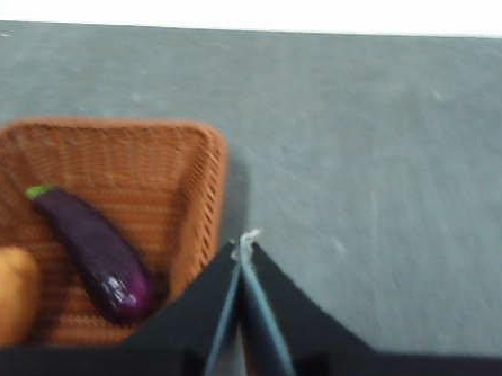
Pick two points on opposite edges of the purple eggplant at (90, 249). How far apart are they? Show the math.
True size: about 3.6 cm
Endpoints: (73, 262), (118, 231)
Size in the image = sqrt((118 - 73)^2 + (262 - 231)^2) = 55 px
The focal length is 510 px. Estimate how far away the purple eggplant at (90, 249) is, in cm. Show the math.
Distance from the camera = focal length * true size / size in the image = 510 * 3.6 / 55 = 33.4 cm
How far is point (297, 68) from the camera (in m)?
0.649
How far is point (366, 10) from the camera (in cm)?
71.3
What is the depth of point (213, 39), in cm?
70.2
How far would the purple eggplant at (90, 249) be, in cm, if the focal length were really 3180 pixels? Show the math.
Distance from the camera = focal length * true size / size in the image = 3180 * 3.6 / 55 = 208.1 cm
